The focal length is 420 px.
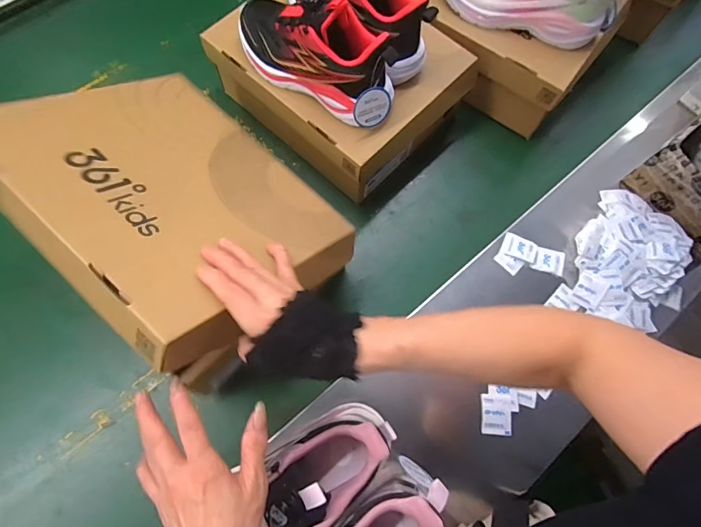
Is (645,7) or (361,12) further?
(645,7)

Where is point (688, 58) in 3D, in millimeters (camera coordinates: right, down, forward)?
(584, -353, 719)

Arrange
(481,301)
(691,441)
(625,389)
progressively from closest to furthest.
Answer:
(691,441), (625,389), (481,301)

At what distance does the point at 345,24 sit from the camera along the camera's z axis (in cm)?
47.3

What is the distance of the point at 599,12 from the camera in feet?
1.813

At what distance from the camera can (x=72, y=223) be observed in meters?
0.340

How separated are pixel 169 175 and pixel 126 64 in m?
0.404

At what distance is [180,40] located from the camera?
2.320ft

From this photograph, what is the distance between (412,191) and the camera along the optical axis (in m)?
0.634

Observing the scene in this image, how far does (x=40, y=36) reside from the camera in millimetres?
675

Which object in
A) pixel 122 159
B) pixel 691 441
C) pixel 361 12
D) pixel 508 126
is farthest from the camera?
pixel 508 126

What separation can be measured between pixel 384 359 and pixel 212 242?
7.46 inches

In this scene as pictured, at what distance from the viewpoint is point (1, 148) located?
37.0cm

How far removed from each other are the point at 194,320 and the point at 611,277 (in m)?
0.506

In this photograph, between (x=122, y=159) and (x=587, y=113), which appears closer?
(x=122, y=159)

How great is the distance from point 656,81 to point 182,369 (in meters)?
0.866

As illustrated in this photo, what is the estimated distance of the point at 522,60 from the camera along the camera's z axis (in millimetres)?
574

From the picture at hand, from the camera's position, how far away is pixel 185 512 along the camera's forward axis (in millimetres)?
311

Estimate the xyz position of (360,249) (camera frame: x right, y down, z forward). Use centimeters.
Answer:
(1.5, -2.0, 59.2)

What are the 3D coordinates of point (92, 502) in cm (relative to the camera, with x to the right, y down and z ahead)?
(-30.8, 28.4, 49.8)

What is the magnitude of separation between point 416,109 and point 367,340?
0.340 m

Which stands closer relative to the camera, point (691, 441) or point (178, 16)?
point (691, 441)

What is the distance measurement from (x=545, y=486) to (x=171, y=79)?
0.651 meters
